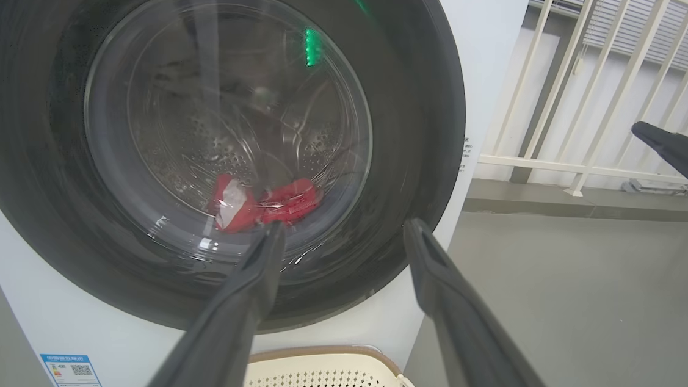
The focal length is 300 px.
the drum near (265, 204) distance from lens - 45.2 centimetres
farther one between point (288, 202) and the white railing near (588, 89) - The white railing near (588, 89)
line length the drum near (265, 204) to the white railing near (588, 89) - 164.8 centimetres
point (130, 287) z distance from camera - 34.6 centimetres
point (554, 319) distance to camera - 81.1 centimetres
depth reading for point (499, 172) - 168.4 centimetres
point (334, 176)/point (665, 12) closer to camera - Point (334, 176)
point (288, 202) to point (379, 267) straight line - 16.5 centimetres
